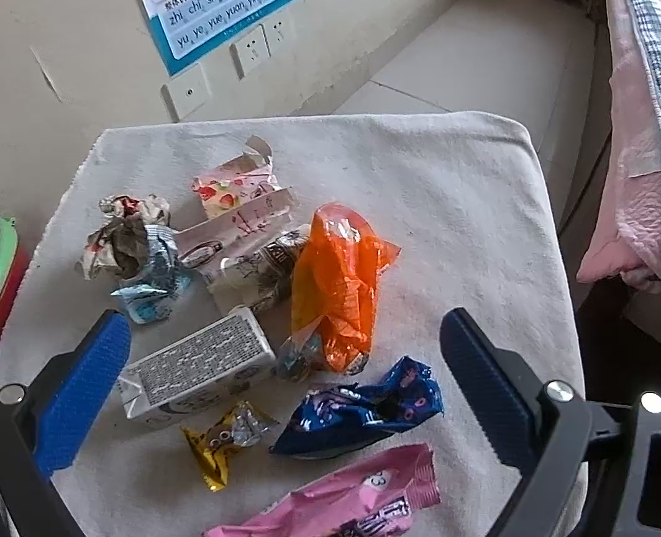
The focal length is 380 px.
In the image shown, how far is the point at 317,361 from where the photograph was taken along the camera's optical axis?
0.254m

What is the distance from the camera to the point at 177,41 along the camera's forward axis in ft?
1.800

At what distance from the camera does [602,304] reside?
373mm

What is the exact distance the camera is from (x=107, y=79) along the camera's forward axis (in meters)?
0.483

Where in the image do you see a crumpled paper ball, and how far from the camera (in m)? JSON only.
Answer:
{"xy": [124, 236], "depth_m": 0.285}

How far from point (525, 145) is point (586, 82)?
120.5cm

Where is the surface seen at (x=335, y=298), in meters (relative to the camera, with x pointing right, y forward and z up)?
(0.003, 0.249, -0.019)

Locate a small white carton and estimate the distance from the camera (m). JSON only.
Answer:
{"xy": [199, 368], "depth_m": 0.233}

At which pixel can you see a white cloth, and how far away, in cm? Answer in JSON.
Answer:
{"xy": [444, 187], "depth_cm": 35.3}

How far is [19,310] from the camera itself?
1.006ft

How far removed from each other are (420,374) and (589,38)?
191.4cm

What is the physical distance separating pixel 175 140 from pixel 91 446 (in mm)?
351

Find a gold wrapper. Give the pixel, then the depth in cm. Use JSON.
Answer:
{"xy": [223, 439], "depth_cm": 22.0}

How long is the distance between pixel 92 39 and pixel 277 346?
0.526 m

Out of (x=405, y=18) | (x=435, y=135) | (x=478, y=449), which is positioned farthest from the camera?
(x=405, y=18)

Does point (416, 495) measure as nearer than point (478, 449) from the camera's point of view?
Yes

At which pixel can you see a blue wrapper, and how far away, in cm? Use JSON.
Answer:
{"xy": [360, 408], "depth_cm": 23.7}

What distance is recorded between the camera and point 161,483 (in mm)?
240

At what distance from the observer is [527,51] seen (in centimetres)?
120.8

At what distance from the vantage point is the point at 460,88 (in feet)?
3.646

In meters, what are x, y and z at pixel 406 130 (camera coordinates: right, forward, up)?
(0.085, 0.386, 0.146)

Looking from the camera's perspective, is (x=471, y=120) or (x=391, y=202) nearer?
(x=391, y=202)

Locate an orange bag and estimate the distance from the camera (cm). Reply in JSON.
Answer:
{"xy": [338, 287], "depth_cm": 24.9}
